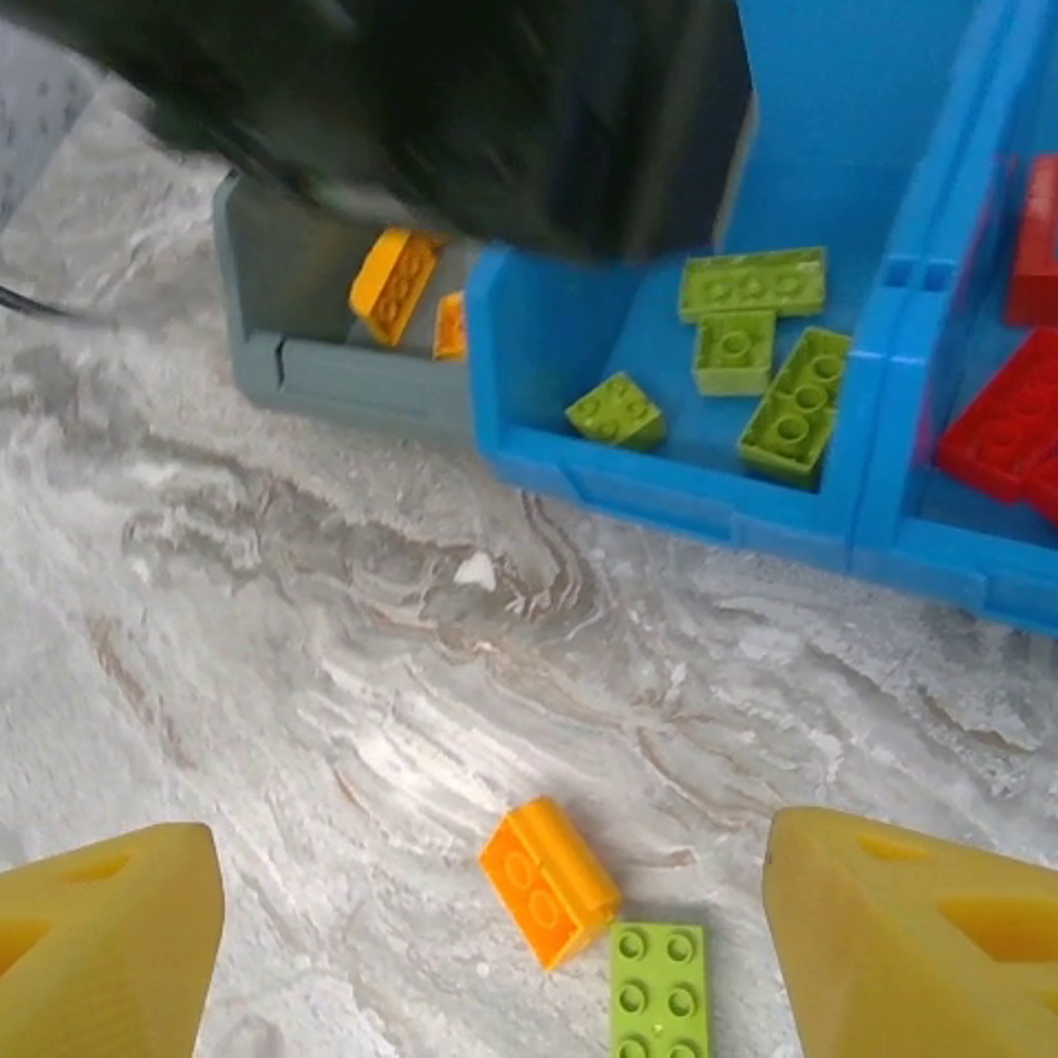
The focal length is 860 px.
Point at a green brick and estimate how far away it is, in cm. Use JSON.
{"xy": [657, 979], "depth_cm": 28.3}
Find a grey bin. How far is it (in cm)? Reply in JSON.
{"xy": [322, 373], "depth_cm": 41.6}
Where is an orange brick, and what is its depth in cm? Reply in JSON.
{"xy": [549, 884], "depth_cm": 30.0}
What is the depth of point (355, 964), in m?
0.339
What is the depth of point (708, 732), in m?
0.331
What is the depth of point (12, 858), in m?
0.419
